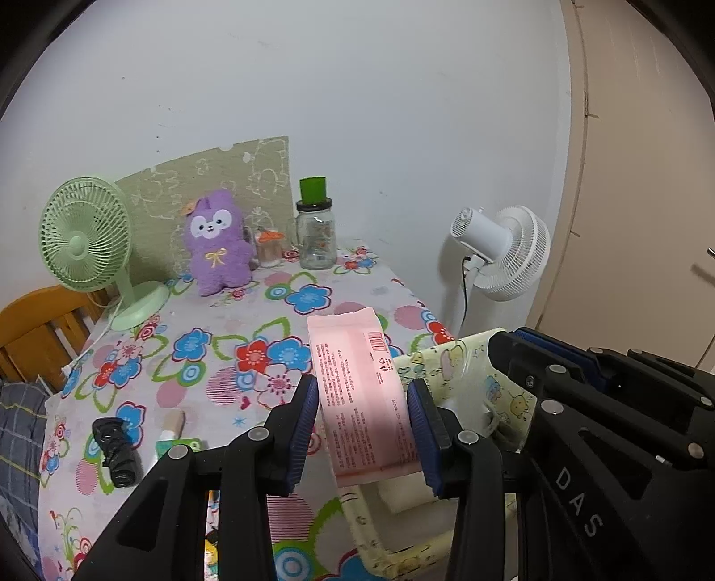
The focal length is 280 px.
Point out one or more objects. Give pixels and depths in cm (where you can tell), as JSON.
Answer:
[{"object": "green lid", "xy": [313, 191], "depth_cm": 48.5}, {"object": "white standing fan", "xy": [505, 250], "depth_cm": 66.2}, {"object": "green desk fan", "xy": [85, 242]}, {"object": "purple plush toy", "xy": [219, 243], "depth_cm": 48.4}, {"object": "pink packet", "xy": [353, 379], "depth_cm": 12.4}, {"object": "flowered tablecloth", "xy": [250, 313], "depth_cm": 45.5}]

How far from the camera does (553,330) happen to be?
3.505 ft

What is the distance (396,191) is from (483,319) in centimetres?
76.1

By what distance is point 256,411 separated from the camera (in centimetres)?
29.7

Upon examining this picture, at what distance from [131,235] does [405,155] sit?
0.66 metres

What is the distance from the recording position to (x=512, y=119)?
0.64 meters

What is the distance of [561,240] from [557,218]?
98 mm

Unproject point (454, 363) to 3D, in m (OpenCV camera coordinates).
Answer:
(0.091, 0.049, 0.253)

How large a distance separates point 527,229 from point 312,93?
24.83 inches

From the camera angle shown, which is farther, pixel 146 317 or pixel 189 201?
pixel 189 201

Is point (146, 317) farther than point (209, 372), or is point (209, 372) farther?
point (146, 317)

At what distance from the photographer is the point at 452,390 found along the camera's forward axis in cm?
27.5

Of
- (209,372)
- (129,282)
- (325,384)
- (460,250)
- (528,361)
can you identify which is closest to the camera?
(528,361)

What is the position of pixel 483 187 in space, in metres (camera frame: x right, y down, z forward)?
(0.397, -0.403, 0.762)

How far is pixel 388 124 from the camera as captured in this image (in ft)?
1.87

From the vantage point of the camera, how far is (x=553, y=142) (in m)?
0.73

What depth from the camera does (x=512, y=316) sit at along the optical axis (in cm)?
123.1

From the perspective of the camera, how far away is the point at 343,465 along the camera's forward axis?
99mm
